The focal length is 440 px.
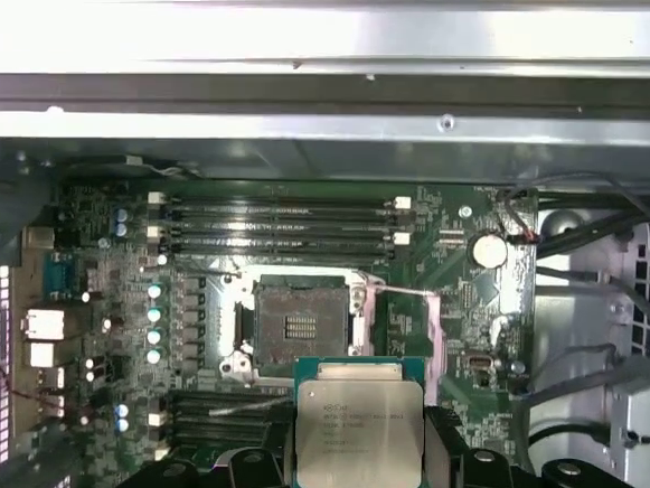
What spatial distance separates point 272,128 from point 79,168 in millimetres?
168

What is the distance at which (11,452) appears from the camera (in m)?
0.26

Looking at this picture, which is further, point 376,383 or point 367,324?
point 367,324

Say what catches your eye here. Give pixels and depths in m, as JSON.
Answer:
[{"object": "cpu", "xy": [359, 433], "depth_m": 0.143}, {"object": "motherboard", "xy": [446, 317], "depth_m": 0.271}]

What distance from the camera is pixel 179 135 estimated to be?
131mm

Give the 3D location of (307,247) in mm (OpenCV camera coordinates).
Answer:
(-11, 3, 276)

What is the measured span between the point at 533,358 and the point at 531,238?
7.6cm

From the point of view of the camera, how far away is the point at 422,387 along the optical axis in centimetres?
14.8

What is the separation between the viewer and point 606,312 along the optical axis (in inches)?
10.86

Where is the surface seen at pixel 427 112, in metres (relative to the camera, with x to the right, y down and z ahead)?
(0.029, -0.037, 0.125)

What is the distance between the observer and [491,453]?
4.25 inches

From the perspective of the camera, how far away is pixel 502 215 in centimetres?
26.9

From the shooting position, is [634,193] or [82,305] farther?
[82,305]

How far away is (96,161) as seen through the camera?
0.23 metres

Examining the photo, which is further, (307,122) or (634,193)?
(634,193)

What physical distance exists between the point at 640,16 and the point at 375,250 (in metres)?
0.23

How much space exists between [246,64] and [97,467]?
0.29 m

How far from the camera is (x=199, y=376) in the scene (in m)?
0.28
